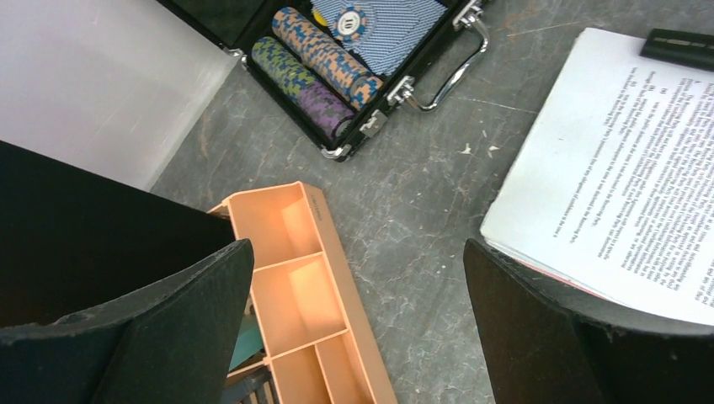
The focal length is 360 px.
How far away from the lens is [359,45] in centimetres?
40.5

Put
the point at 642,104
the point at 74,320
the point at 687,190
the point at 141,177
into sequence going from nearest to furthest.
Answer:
1. the point at 74,320
2. the point at 687,190
3. the point at 642,104
4. the point at 141,177

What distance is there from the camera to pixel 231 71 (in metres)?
0.528

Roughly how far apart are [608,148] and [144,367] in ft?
1.143

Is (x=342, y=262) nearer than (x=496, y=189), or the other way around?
(x=496, y=189)

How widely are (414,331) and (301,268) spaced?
13.4 cm

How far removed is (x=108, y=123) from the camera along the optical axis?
49.1 cm

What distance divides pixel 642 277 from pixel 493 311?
0.234 meters

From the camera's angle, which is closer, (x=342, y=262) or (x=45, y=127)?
(x=342, y=262)

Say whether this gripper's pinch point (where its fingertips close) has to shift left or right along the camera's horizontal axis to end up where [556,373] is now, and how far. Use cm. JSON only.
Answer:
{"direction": "right", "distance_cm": 4.5}

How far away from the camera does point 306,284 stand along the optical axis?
0.386 meters

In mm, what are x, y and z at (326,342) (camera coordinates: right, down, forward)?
(-35, 134, 350)

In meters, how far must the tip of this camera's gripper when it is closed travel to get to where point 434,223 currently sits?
0.229

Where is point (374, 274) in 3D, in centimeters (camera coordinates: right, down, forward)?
(1.2, 7.6, 38.6)

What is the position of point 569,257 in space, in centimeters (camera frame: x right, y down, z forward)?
(17.0, 4.4, 29.7)

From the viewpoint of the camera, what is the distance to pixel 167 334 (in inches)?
3.28

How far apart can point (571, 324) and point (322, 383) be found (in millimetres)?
329

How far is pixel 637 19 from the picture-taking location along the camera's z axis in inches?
12.44

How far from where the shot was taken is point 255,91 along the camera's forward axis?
19.71 inches

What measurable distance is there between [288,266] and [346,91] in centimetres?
19.2

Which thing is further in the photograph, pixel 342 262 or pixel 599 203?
pixel 342 262

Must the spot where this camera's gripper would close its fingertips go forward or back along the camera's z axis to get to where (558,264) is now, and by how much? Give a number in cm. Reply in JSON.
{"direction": "forward", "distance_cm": 15.0}

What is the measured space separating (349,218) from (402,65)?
0.170m

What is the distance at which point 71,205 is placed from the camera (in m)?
0.291

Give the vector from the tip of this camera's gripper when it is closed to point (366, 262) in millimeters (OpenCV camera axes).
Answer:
(6, 45, 242)

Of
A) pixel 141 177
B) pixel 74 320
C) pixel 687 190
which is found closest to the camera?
pixel 74 320

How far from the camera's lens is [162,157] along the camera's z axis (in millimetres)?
561
